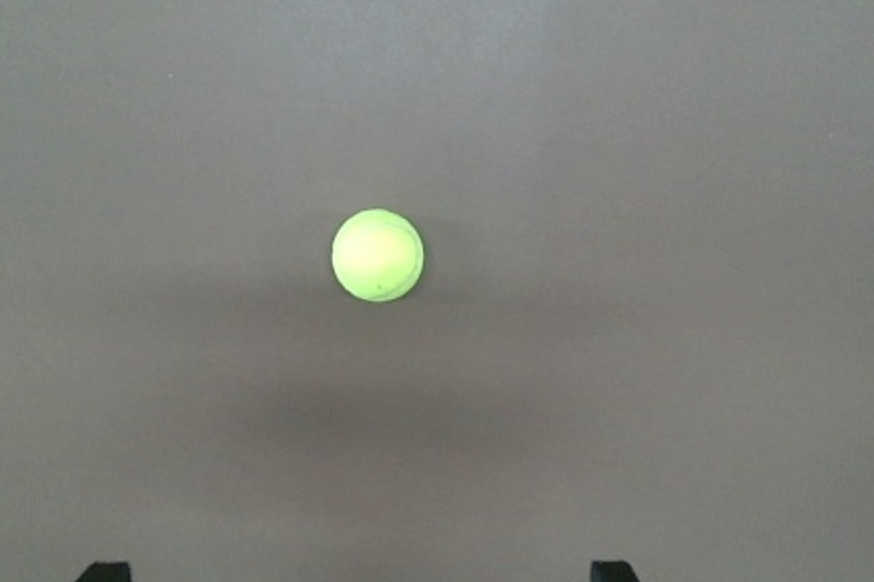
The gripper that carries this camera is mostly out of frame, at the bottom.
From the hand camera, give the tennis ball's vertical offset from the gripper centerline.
up by 5.2 centimetres
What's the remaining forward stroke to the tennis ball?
38.3 centimetres
